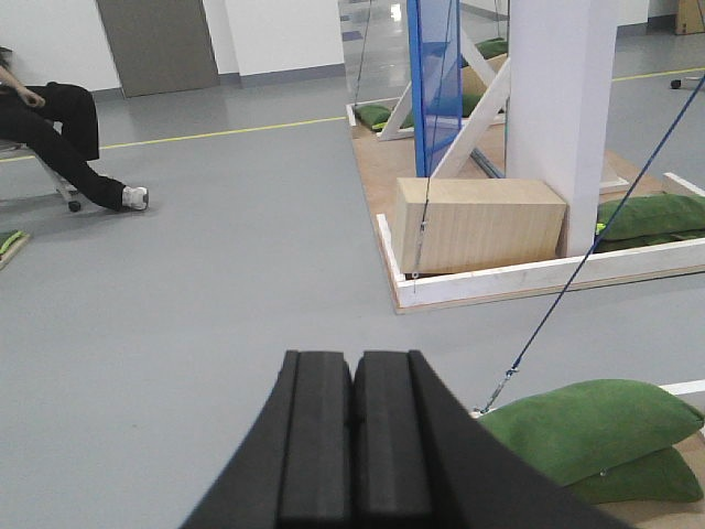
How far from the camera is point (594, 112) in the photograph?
4.923 feet

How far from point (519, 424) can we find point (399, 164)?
6.442 feet

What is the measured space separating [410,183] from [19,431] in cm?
127.3

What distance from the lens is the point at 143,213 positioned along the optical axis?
2.664 metres

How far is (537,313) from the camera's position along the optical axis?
1.593m

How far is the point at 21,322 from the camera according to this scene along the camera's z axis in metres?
1.893

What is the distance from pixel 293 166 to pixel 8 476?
2.046 meters

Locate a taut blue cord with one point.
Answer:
(571, 280)

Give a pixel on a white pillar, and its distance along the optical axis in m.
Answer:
[557,99], 1.628 m

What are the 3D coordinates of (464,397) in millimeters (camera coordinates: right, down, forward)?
(274, 367, 1335)

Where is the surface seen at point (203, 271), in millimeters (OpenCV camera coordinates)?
(-562, 93, 2067)

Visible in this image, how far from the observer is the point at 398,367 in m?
0.117

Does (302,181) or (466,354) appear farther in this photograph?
(302,181)

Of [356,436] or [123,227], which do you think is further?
[123,227]

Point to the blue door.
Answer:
(431, 82)

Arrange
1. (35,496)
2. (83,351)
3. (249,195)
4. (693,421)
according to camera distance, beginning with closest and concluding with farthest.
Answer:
(693,421) < (35,496) < (83,351) < (249,195)

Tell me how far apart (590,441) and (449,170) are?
1.352 m

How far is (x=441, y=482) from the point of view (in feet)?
0.278

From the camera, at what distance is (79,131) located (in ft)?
9.399

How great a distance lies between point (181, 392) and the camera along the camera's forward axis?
147.2 centimetres
